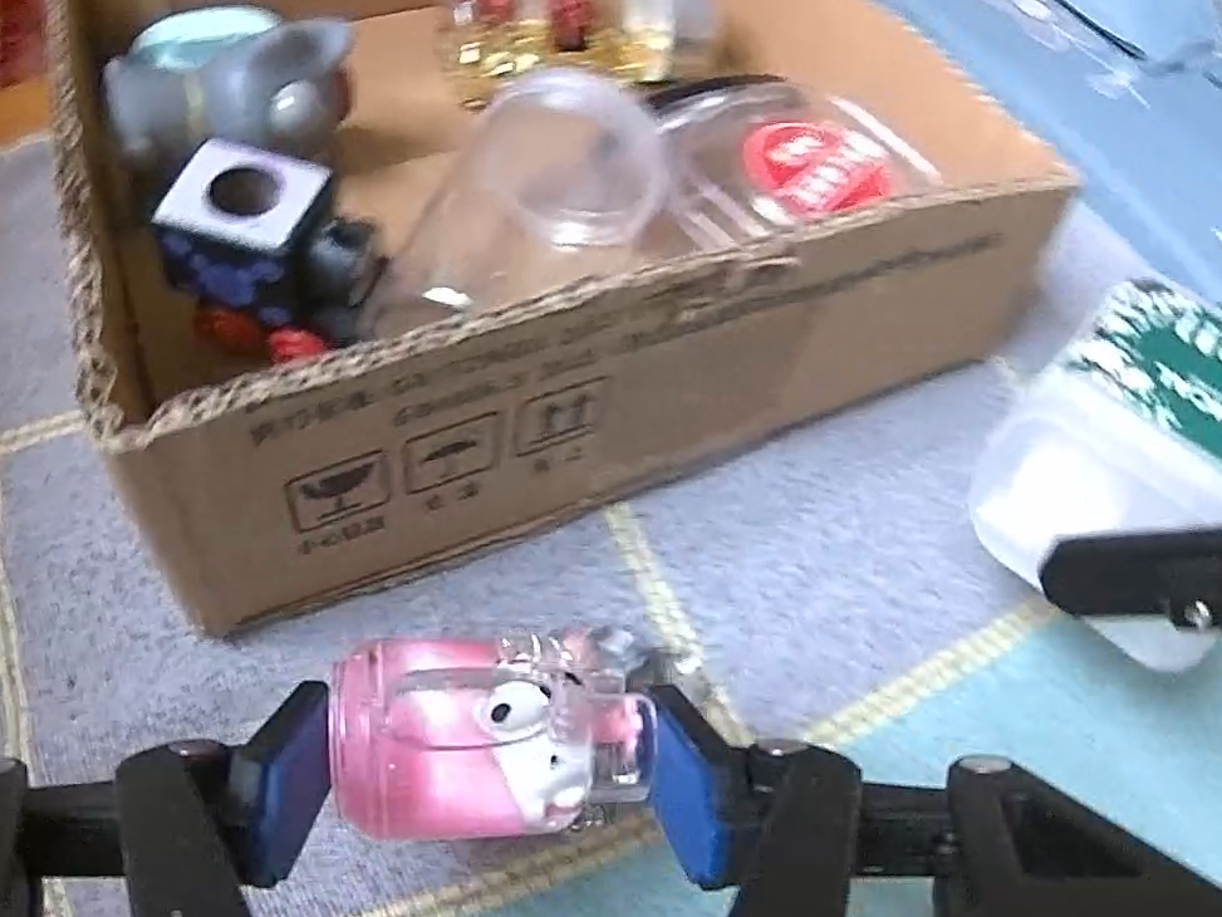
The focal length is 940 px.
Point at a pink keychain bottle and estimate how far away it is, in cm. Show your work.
Location: (456, 735)
Edge pixels: (490, 638), (499, 835)
Size in pixels = sqrt((499 - 490)**2 + (835 - 638)**2) = 197 px
Real size ~ 3.0 cm
Depth = focal length * real size / size in pixels = 940 * 3.0 / 197 = 14.3 cm
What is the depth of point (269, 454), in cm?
16.1
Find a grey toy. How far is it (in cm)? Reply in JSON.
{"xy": [275, 94], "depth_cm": 23.8}
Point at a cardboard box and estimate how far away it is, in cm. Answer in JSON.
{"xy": [275, 491], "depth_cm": 17.1}
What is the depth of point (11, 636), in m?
0.202
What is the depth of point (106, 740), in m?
0.189
